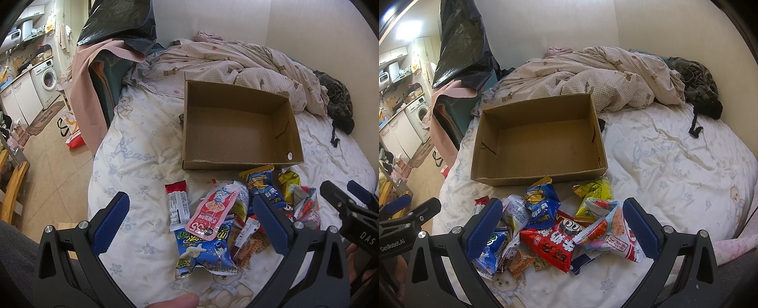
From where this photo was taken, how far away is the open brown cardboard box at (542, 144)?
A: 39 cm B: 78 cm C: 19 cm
A
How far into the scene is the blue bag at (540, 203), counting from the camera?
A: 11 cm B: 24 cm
B
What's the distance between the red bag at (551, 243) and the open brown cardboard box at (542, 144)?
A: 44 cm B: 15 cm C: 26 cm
C
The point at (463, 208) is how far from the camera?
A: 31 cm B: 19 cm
A
